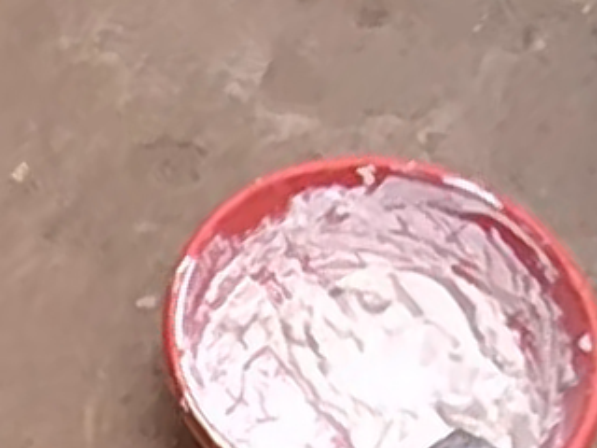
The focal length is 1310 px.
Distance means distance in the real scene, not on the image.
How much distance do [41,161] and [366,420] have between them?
1.019 feet

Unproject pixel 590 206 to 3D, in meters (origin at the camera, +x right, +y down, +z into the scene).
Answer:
(0.214, -0.014, 1.001)

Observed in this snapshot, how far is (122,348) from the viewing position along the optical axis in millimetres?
879

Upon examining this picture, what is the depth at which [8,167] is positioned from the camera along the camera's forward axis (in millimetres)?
963

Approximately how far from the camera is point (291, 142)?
1.00 meters

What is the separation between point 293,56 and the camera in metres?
1.06

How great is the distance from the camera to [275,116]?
1019 mm

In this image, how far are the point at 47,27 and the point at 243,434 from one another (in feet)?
1.33

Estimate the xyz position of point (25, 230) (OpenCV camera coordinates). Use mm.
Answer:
(-194, 5, 919)

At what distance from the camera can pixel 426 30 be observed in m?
1.10

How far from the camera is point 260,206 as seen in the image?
2.837ft

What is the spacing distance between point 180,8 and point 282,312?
31.1cm

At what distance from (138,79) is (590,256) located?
0.37m

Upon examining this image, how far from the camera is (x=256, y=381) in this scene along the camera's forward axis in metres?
0.88

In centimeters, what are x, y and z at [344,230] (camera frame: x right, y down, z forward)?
(3.0, 0.4, 90.4)

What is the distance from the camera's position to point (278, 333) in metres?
0.89

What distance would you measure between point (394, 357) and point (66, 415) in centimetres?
22.0
